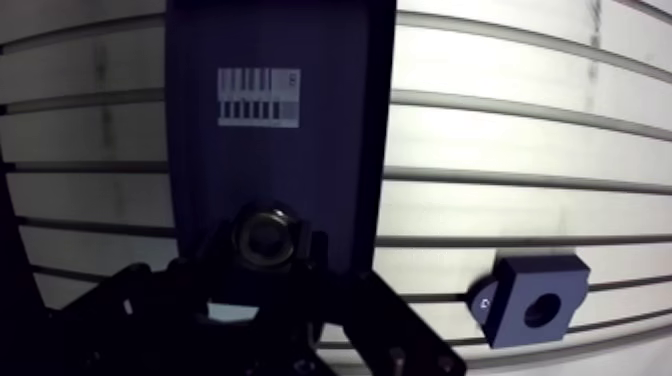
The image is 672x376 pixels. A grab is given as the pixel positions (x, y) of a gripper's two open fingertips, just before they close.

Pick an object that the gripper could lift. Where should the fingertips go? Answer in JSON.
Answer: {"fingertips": [[481, 339], [519, 251]]}

